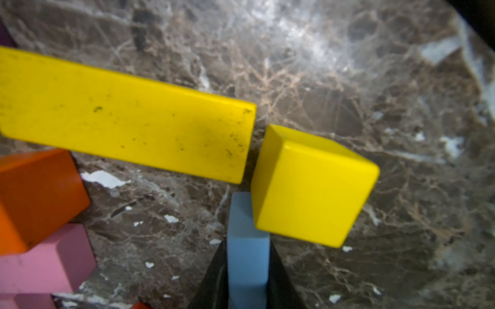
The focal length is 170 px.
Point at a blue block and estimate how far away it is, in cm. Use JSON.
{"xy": [248, 241], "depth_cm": 6.1}
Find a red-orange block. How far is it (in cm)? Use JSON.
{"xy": [43, 196], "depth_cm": 6.7}
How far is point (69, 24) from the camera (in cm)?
6.6
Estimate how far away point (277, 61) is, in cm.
7.0
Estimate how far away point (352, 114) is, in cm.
7.5
